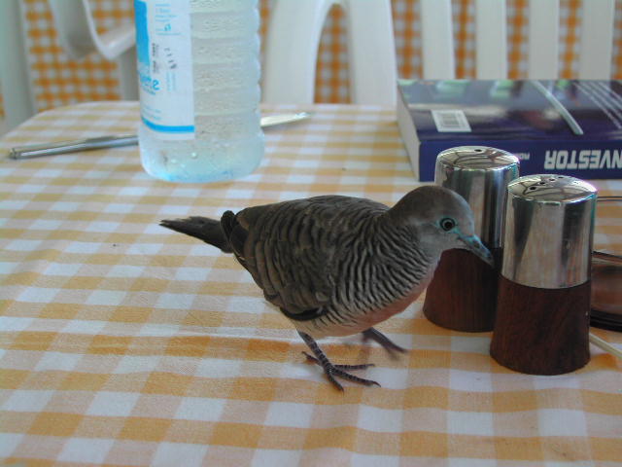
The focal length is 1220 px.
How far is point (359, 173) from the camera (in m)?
0.861
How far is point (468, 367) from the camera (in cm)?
60.4
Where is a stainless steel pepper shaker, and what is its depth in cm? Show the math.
Location: (546, 275)
Edge pixels: (538, 373), (554, 176)
Size in the image = sqrt((554 - 538)**2 + (373 - 176)**2) = 198 px
Real size ~ 9.3 cm
Distance from the camera = focal length * real size / size in the image = 1220 * 9.3 / 198 = 57.3 cm
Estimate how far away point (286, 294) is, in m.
0.596
